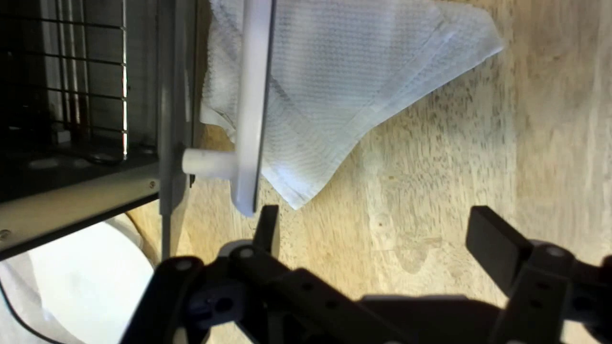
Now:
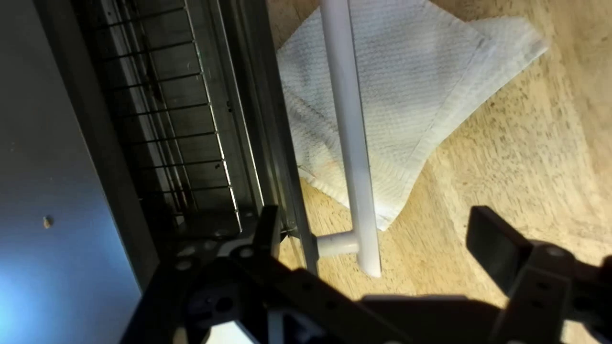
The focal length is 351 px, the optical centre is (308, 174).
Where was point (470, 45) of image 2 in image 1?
[429, 24]
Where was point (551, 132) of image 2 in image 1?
[486, 142]
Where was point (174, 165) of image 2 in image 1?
[66, 60]
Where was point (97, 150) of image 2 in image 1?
out of view
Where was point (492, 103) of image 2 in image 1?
[437, 97]
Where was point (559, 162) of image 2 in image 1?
[487, 177]
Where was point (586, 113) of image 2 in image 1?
[523, 131]
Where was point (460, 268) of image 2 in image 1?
[364, 270]
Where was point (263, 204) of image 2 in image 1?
[164, 139]
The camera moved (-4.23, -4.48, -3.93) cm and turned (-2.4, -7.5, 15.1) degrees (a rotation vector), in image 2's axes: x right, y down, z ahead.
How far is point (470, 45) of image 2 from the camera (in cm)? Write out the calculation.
In image 1: (429, 24)
Lens distortion: small
With the camera's turn undone = (429, 24) rotated by (2.4, 7.5, -15.1) degrees = (436, -36)
Disparity in y = -36 - 45 = -81 px
Pixels from centre = -36 - 174 = -210 px
Depth = (focal length × move down - pixels from centre × move ahead) / disparity = (351 × (-4.48) - (-210) × (-3.93)) / (-81) = (-1572.48 - 825.3) / (-81) = -2397.78 / (-81) = 29.6 cm
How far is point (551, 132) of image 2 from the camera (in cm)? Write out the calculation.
In image 1: (486, 142)
Lens distortion: small
With the camera's turn undone = (486, 142) rotated by (2.4, 7.5, -15.1) degrees = (531, 68)
Disparity in y = 68 - 132 = -64 px
Pixels from centre = 68 - 174 = -106 px
Depth = (focal length × move down - pixels from centre × move ahead) / disparity = (351 × (-4.48) - (-106) × (-3.93)) / (-64) = (-1572.48 - 416.58) / (-64) = -1989.06 / (-64) = 31.1 cm
